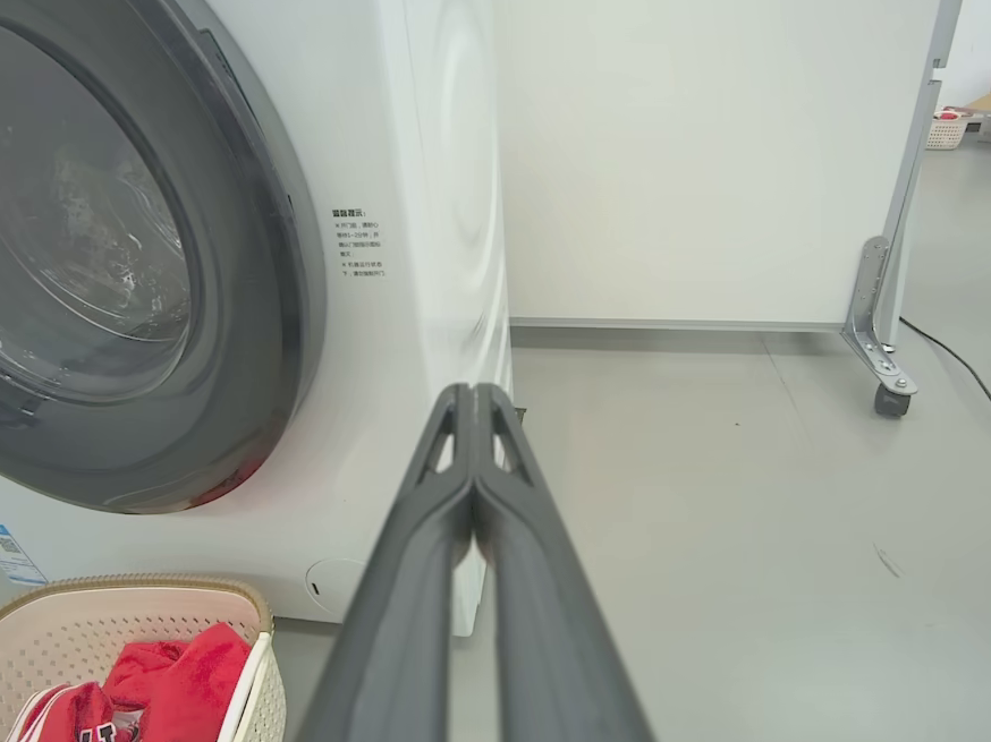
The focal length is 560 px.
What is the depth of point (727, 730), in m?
0.514
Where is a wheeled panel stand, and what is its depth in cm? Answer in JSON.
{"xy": [897, 385], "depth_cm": 83.8}
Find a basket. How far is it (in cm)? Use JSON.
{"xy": [50, 640], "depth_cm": 55.9}
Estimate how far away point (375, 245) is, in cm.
37.0
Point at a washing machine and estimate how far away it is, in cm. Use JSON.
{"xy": [130, 130], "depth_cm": 32.6}
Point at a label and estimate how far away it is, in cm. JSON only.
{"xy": [357, 229], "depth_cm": 36.6}
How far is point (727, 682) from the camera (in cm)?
55.2
